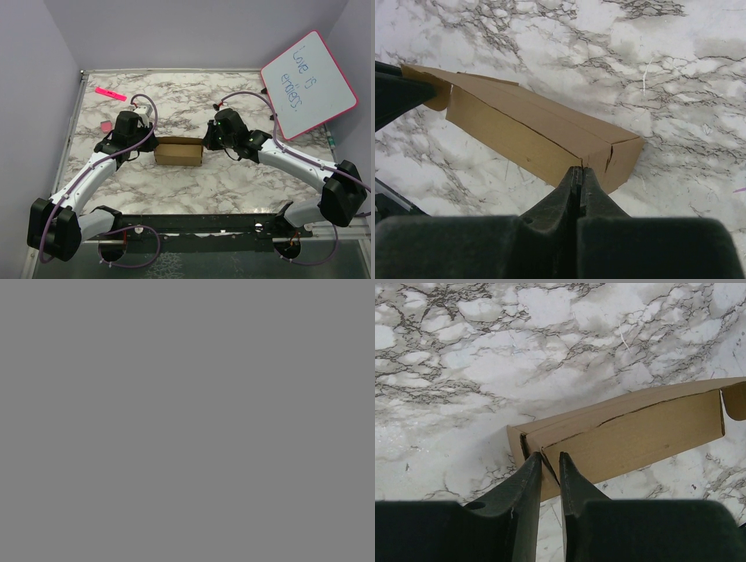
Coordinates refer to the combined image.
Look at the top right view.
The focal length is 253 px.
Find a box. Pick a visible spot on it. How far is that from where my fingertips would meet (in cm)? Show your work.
Where the fingertips would meet: pixel (583, 173), depth ≈ 14.9 cm
Box: pixel (519, 130), depth ≈ 20.4 cm
Forward = object depth - fingertip depth = 20.4 - 14.9 = 5.5 cm
Right of the fingertips ≈ -5.4 cm
Down from the fingertips ≈ -2.7 cm
Distance = √(forward² + right² + down²) = √(5.5² + (-5.4)² + (-2.7)²) = 8.2 cm
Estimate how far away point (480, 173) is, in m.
0.364
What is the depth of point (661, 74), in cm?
26.2
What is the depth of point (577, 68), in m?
0.298
